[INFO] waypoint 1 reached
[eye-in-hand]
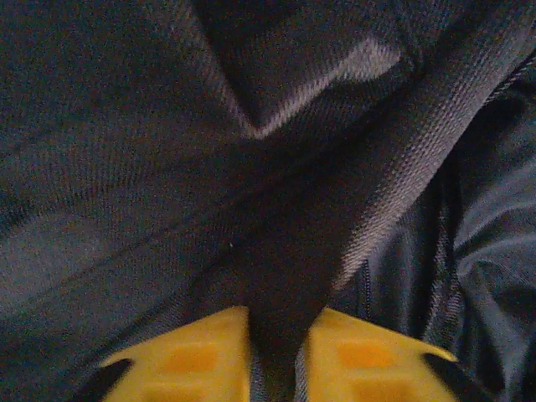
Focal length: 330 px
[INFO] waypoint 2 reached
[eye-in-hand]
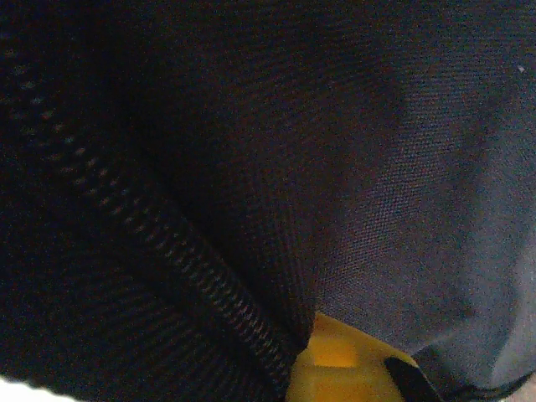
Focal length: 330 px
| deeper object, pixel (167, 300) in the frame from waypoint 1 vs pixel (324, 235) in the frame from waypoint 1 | pixel (167, 300) in the frame from waypoint 1 |
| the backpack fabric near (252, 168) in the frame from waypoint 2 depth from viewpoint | 0.08 m |
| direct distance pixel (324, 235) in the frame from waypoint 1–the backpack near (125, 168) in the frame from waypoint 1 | 0.06 m |
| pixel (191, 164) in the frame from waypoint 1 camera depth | 0.09 m |
